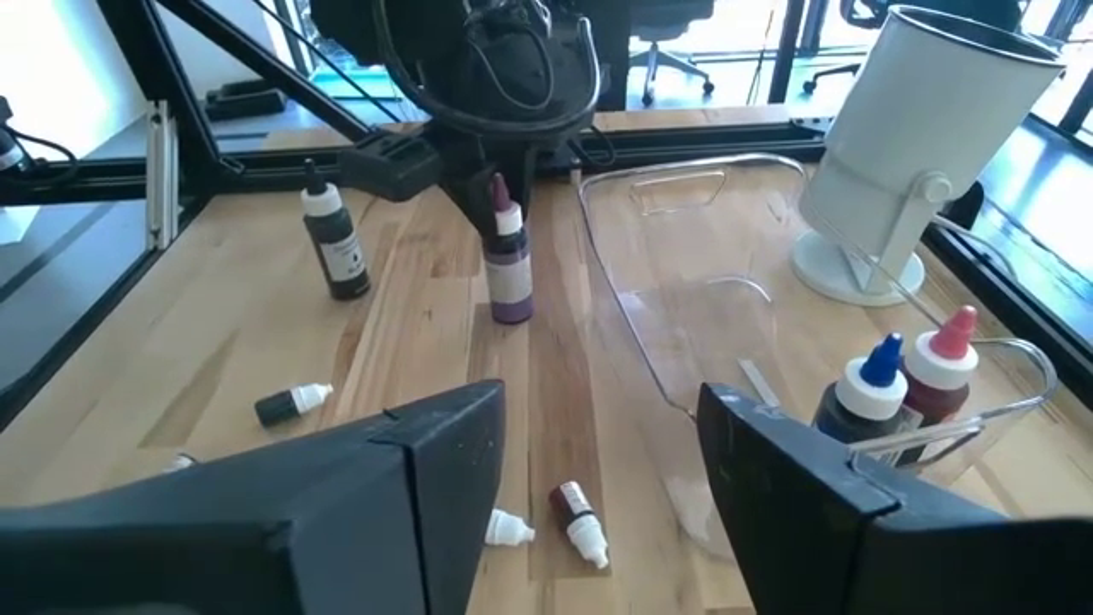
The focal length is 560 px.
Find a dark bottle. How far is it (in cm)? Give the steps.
Position in the image: (328, 221)
Edges: (306, 162), (356, 296)
Apparent span = √((356 - 306)² + (296 - 162)²) = 143 px
Actual span ≈ 11.7 cm
Distance = focal length × actual span / apparent span = 560 × 11.7 / 143 = 45.8 cm
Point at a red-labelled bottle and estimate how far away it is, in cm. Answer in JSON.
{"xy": [943, 357], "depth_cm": 26.8}
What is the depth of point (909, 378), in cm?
27.6
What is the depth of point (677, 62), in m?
2.952
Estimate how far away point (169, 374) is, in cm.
41.7
